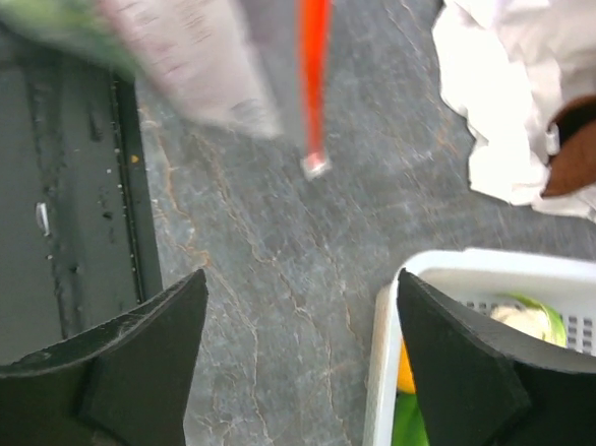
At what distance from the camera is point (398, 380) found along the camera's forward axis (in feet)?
1.09

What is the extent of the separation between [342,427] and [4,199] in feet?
1.17

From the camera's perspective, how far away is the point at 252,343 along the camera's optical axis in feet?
1.19

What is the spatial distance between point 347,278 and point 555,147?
0.828 feet

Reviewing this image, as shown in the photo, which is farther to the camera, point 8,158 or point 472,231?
point 472,231

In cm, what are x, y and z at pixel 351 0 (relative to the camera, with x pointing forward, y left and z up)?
(40.3, -5.5, 22.7)

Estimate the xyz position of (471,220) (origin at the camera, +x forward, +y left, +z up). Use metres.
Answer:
(0.428, -0.189, 0.002)

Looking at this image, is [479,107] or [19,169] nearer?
[19,169]

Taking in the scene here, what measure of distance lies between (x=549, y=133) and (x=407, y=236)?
177 millimetres

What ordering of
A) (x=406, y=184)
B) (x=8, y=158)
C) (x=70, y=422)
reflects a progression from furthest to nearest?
(x=406, y=184) → (x=8, y=158) → (x=70, y=422)

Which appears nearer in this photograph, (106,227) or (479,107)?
(106,227)

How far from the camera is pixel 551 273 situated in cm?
32.4

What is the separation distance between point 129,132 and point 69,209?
0.08 m

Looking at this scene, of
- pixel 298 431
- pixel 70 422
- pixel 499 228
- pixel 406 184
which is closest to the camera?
pixel 70 422

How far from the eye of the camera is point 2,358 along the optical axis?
31.2 cm

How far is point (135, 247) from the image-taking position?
0.34 meters

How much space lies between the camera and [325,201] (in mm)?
387

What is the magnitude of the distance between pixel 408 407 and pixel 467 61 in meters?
0.35

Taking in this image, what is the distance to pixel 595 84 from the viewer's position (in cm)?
46.0

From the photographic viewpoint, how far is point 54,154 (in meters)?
0.33

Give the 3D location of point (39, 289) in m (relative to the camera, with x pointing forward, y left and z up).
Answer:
(0.321, 0.208, -0.053)

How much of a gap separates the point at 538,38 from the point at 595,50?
60 millimetres

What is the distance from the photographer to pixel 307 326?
1.238ft
